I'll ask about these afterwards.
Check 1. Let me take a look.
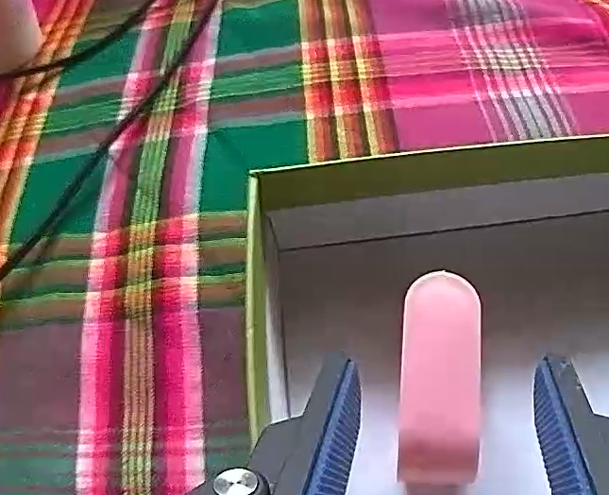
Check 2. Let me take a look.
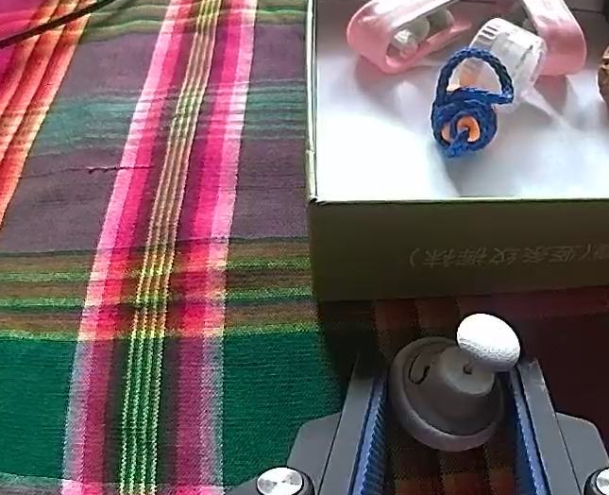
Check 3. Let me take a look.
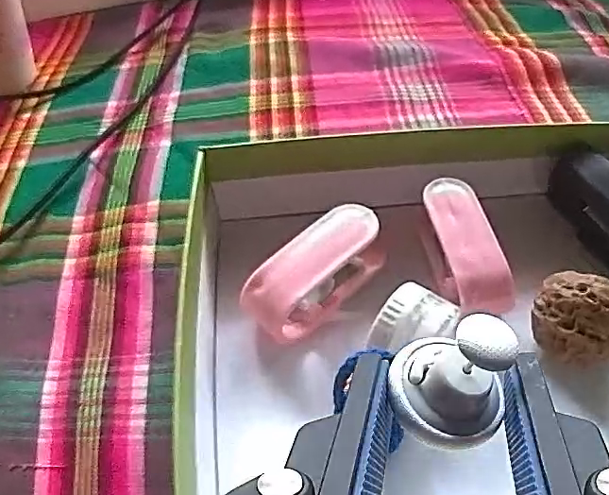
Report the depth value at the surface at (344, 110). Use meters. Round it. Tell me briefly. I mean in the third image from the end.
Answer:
About 0.20 metres from the camera.
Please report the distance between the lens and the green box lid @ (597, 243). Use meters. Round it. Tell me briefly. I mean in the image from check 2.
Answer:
Close to 0.12 metres.
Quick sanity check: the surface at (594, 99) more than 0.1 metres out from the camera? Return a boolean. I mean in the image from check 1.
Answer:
true
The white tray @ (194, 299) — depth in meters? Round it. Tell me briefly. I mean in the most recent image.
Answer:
The camera is 0.17 metres from the white tray @ (194, 299).
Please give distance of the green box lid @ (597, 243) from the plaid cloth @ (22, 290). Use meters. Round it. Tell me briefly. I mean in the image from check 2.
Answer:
Roughly 0.15 metres in a straight line.
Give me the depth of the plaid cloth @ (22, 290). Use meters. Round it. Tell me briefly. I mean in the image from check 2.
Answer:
Its depth is about 0.15 metres.
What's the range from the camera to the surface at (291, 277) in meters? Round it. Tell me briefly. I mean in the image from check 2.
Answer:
I'd estimate 0.15 metres.
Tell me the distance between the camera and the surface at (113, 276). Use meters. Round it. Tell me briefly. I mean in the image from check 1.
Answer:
Its depth is about 0.18 metres.
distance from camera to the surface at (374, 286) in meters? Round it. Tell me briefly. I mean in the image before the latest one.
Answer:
Roughly 0.13 metres from the viewpoint.
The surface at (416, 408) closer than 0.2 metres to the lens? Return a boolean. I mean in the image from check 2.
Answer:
true
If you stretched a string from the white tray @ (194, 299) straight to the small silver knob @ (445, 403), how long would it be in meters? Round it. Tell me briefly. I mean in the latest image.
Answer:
Just about 0.09 metres.
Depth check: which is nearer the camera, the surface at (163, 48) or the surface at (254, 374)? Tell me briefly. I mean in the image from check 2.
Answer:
The surface at (254, 374) is nearer the lens.
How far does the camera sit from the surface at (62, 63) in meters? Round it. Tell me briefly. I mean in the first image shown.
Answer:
That's 0.24 metres.
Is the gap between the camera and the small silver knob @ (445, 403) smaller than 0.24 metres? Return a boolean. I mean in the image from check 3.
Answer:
true
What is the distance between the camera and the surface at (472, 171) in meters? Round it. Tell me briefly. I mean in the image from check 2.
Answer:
Close to 0.16 metres.
